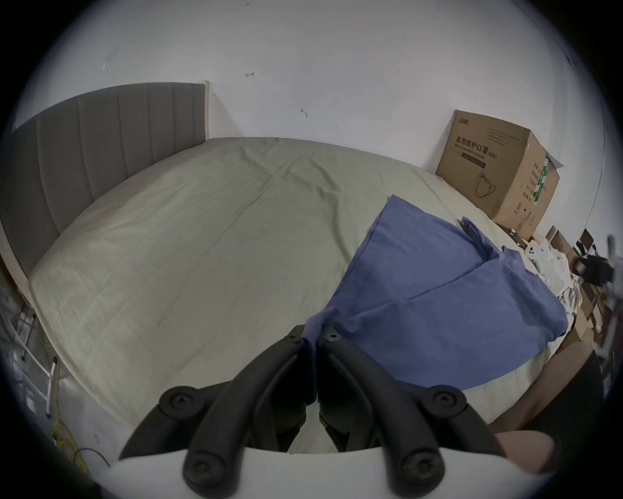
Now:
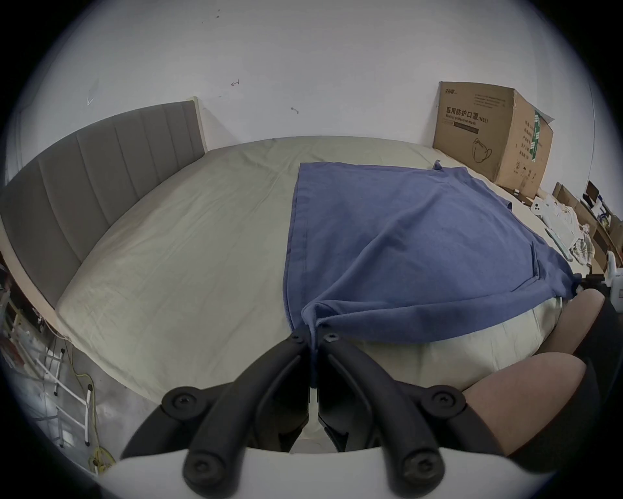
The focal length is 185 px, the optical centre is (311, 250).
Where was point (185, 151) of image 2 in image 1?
[185, 134]
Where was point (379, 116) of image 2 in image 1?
[387, 134]
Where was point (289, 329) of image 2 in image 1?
hidden
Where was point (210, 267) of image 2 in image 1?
[178, 272]
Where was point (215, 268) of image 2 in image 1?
[183, 275]
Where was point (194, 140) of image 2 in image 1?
[196, 125]
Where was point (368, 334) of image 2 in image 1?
hidden
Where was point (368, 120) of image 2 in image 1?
[375, 135]
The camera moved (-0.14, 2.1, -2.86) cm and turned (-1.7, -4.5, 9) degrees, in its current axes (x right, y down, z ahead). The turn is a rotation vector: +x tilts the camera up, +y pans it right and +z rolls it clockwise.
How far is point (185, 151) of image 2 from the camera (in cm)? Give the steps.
Same point in image 1: (185, 134)
Lens distortion: too large to triangulate
Depth by eye ~ 71.1 cm
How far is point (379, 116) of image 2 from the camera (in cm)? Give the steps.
Same point in image 1: (387, 134)
Lens distortion: too large to triangulate
Depth by eye ~ 87.3 cm
